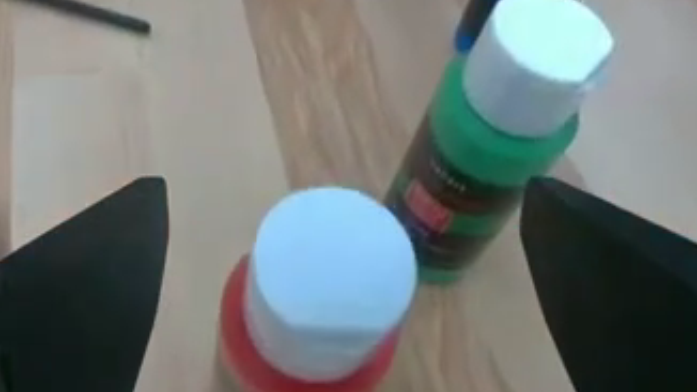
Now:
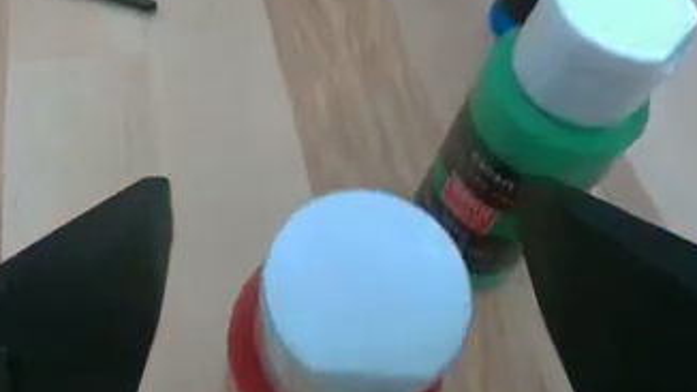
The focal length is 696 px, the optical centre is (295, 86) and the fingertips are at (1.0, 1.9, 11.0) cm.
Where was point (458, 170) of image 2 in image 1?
[419, 174]
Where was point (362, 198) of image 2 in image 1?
[329, 193]
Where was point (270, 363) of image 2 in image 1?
[256, 328]
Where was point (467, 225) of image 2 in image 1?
[427, 224]
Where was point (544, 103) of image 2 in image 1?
[489, 118]
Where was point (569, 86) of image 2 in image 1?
[509, 103]
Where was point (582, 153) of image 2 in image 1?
[522, 159]
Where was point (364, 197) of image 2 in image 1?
[335, 191]
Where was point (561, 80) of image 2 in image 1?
[502, 98]
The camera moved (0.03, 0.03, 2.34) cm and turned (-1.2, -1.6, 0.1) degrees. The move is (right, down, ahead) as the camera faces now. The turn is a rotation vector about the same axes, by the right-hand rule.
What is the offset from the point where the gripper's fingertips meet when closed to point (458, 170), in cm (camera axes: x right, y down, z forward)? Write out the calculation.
Same point in image 1: (419, 174)
Lens distortion: small
Without the rotation = (419, 174) rotated by (1.2, 1.6, -0.1) degrees = (439, 159)
Parallax in x = 439 - 458 = -19 px
Pixels from centre = 439 - 295 = 144 px
Depth = (focal length · move right - pixels from centre · move ahead) / parallax = (696 · 0.03 - 144 · 2.34) / (-19) = (20.88 - 336.96) / (-19) = -316.08 / (-19) = 16.6 cm
Right of the camera = (x - centre x) · depth / focal length = (458 - 295) · 16.6 / 696 = 3.9 cm
Down from the camera = (y - centre y) · depth / focal length = (170 - 86) · 16.6 / 696 = 2.0 cm
From the fingertips = (right, down, depth) - fingertips = (3.9, 2.0, 16.6) - (1.0, 1.9, 11.0) = (2.9, 0.1, 5.6) cm
Would closing now pinch that exact spot? no
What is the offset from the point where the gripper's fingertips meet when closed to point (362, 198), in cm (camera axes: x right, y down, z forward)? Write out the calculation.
Same point in image 1: (329, 193)
Lens distortion: small
Without the rotation = (329, 193) rotated by (1.2, 1.6, -0.1) degrees = (349, 178)
Parallax in y = 178 - 198 = -20 px
Pixels from centre = 178 - 86 = 92 px
Depth = (focal length · move down - pixels from centre · move ahead) / parallax = (696 · 0.03 - 92 · 2.34) / (-20) = (20.88 - 215.28) / (-20) = -194.4 / (-20) = 9.7 cm
Right of the camera = (x - centre x) · depth / focal length = (362 - 295) · 9.7 / 696 = 0.9 cm
Down from the camera = (y - centre y) · depth / focal length = (198 - 86) · 9.7 / 696 = 1.6 cm
From the fingertips = (right, down, depth) - fingertips = (0.9, 1.6, 9.7) - (1.0, 1.9, 11.0) = (-0.1, -0.3, -1.3) cm
Would closing now pinch that exact spot? yes
